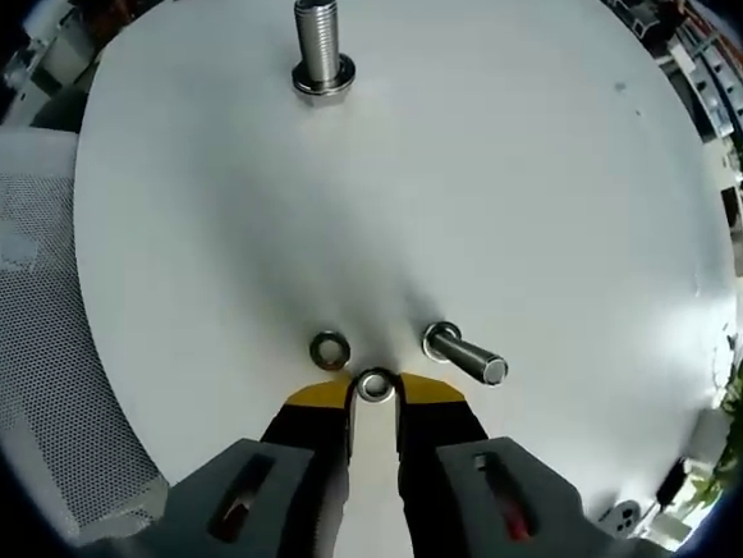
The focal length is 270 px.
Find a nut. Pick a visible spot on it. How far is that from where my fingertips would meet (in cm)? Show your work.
Where the fingertips would meet: at (384, 368), depth: about 12.8 cm
Nut: at (329, 350), depth: about 11.8 cm
Forward = object depth - fingertip depth = 11.8 - 12.8 = -1.0 cm
Right of the fingertips: about -2.6 cm
Down from the fingertips: about -1.4 cm
Total distance = sqrt(forward^2 + right^2 + down^2) = sqrt((-1.0)^2 + (-2.6)^2 + (-1.4)^2) = 3.1 cm
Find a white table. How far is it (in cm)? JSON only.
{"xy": [508, 181], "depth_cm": 13.3}
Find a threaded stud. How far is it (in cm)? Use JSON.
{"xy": [319, 42], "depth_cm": 9.2}
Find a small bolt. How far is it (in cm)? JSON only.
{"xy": [464, 353], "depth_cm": 7.9}
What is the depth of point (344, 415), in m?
0.077
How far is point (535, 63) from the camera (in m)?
0.151
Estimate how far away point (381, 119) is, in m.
0.134
